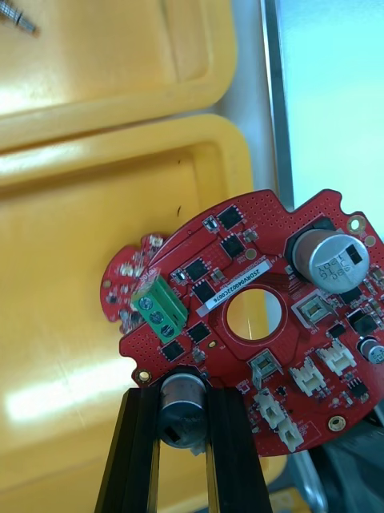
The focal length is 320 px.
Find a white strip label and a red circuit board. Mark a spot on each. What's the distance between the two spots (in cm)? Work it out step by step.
White strip label: at (243, 280), depth ≈ 10.6 cm
Red circuit board: at (271, 227), depth ≈ 10.5 cm
Gap across the image ≈ 2.0 cm
Depth gap = 10.6 - 10.5 = 0.1 cm
Straight-line distance = √(gap across the image² + depth gap²) = √(2.0² + 0.1²) = 2.0 cm
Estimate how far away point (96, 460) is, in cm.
30.5
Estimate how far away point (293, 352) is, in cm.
11.0
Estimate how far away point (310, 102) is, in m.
0.25
